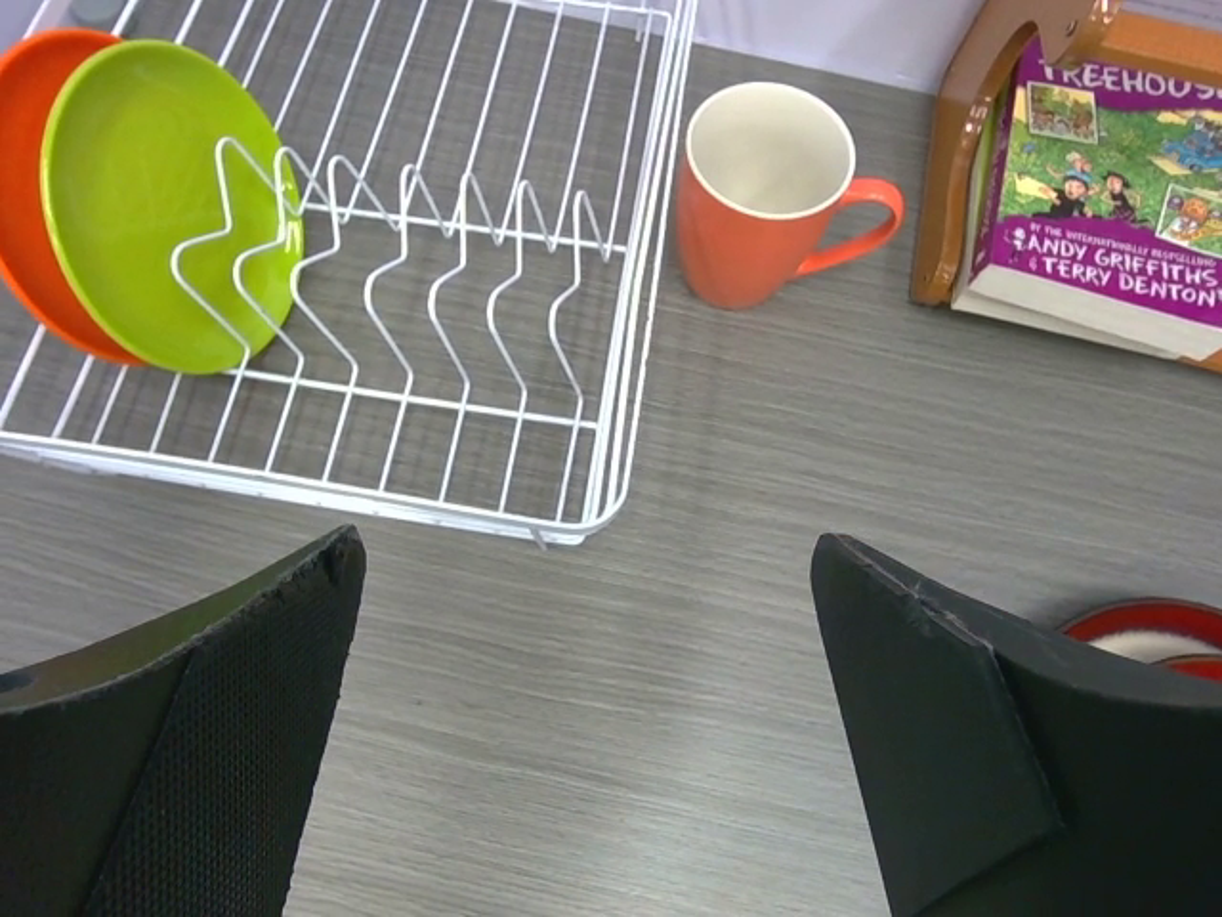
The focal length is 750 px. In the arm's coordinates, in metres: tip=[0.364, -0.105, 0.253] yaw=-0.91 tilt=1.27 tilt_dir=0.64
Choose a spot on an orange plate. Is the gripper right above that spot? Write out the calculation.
Orange plate: at (39, 115)
Going straight down, the gripper lands at: (574, 684)
Gap right in the image ≈ -0.228 m
Gap up in the image ≈ 0.212 m
Image right, in the arm's axes = (cos(yaw), sin(yaw)) = (cos(-0.91), sin(-0.91)) = (0.614, -0.790)
Image up, in the arm's axes = (-sin(yaw), cos(yaw)) = (0.790, 0.614)
Move = gap right · image right + gap up · image up = -0.228 · (0.614, -0.790) + 0.212 · (0.790, 0.614) = (0.027, 0.310) m
New position = tip + move = (0.364, -0.105) + (0.027, 0.310) = (0.391, 0.205) m
Length of the move = √(0.027² + 0.310²) = 0.311 m
Lined up (within 0.02 m)? 0.311 ≥ 0.02, so no
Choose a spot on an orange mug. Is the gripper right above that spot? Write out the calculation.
Orange mug: at (764, 191)
Going straight down, the gripper lands at: (574, 684)
Gap right in the image ≈ 0.104 m
Gap up in the image ≈ 0.265 m
Image right, in the arm's axes = (cos(yaw), sin(yaw)) = (cos(-0.91), sin(-0.91)) = (0.614, -0.790)
Image up, in the arm's axes = (-sin(yaw), cos(yaw)) = (0.790, 0.614)
Move = gap right · image right + gap up · image up = 0.104 · (0.614, -0.790) + 0.265 · (0.790, 0.614) = (0.273, 0.081) m
New position = tip + move = (0.364, -0.105) + (0.273, 0.081) = (0.637, -0.024) m
Length of the move = √(0.273² + 0.081²) = 0.285 m
Lined up (within 0.02 m)? 0.285 ≥ 0.02, so no
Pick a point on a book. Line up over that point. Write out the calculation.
Book: at (1108, 211)
Going straight down, the gripper lands at: (574, 684)
Gap right in the image ≈ 0.274 m
Gap up in the image ≈ 0.227 m
Image right, in the arm's axes = (cos(yaw), sin(yaw)) = (cos(-0.91), sin(-0.91)) = (0.614, -0.790)
Image up, in the arm's axes = (-sin(yaw), cos(yaw)) = (0.790, 0.614)
Move = gap right · image right + gap up · image up = 0.274 · (0.614, -0.790) + 0.227 · (0.790, 0.614) = (0.348, -0.077) m
New position = tip + move = (0.364, -0.105) + (0.348, -0.077) = (0.712, -0.182) m
Length of the move = √(0.348² + (-0.077)²) = 0.356 m
Lined up before the move (within 0.02 m)? 0.356 ≥ 0.02, so no
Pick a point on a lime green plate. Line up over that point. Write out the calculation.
Lime green plate: at (153, 191)
Going straight down, the gripper lands at: (574, 684)
Gap right in the image ≈ -0.200 m
Gap up in the image ≈ 0.209 m
Image right, in the arm's axes = (cos(yaw), sin(yaw)) = (cos(-0.91), sin(-0.91)) = (0.614, -0.790)
Image up, in the arm's axes = (-sin(yaw), cos(yaw)) = (0.790, 0.614)
Move = gap right · image right + gap up · image up = -0.200 · (0.614, -0.790) + 0.209 · (0.790, 0.614) = (0.042, 0.286) m
New position = tip + move = (0.364, -0.105) + (0.042, 0.286) = (0.406, 0.181) m
Length of the move = √(0.042² + 0.286²) = 0.289 m
Lined up before the move (within 0.02 m)? 0.289 ≥ 0.02, so no
